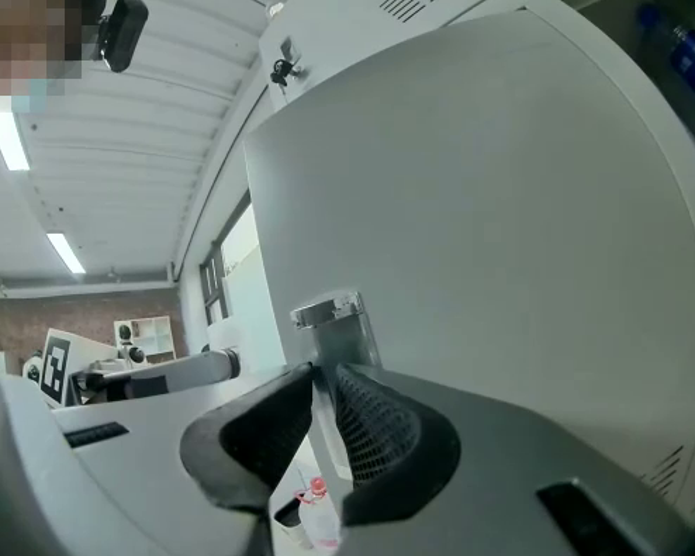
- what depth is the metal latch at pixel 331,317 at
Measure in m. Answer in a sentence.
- In camera coordinates, the metal latch at pixel 331,317 has a depth of 0.112 m.
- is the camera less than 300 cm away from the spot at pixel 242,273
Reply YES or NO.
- YES
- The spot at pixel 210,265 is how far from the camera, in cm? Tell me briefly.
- The spot at pixel 210,265 sits 296.8 cm from the camera.
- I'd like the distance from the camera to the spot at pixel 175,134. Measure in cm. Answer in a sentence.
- In camera coordinates, the spot at pixel 175,134 has a depth of 118.9 cm.
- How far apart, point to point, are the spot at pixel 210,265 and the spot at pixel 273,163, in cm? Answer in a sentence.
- In the real scene, the spot at pixel 210,265 and the spot at pixel 273,163 are separated by 355.1 cm, point to point.
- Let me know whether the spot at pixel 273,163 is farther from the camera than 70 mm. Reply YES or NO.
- YES
